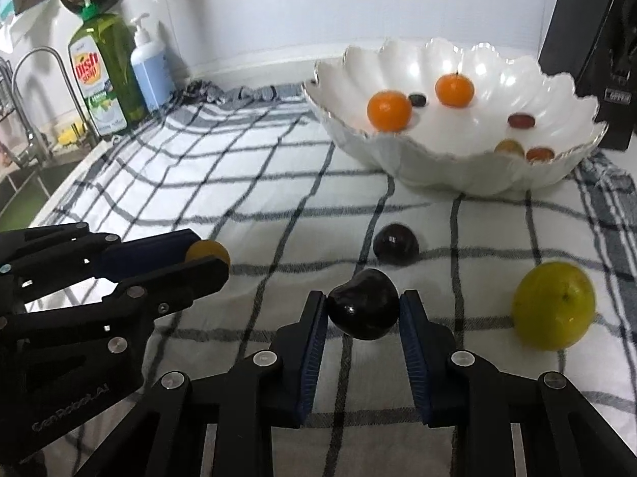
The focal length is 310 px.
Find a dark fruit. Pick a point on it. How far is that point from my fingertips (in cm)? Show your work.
Where the fingertips would meet: pixel (365, 301), depth ≈ 12.9 cm
Dark fruit: pixel (362, 306), depth ≈ 11.4 cm
Ahead = object depth - fingertip depth = 11.4 - 12.9 = -1.5 cm
Right of the fingertips ≈ -0.1 cm
Down from the fingertips ≈ -0.2 cm
Total distance = √(ahead² + right² + down²) = √((-1.5)² + (-0.1)² + (-0.2)²) = 1.5 cm
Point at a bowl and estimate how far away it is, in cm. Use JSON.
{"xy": [504, 84], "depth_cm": 33.1}
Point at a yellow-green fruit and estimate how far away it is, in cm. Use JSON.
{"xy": [555, 301], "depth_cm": 12.7}
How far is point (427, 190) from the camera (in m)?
0.248
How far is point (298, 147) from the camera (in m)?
0.310
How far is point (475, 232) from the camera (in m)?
0.213
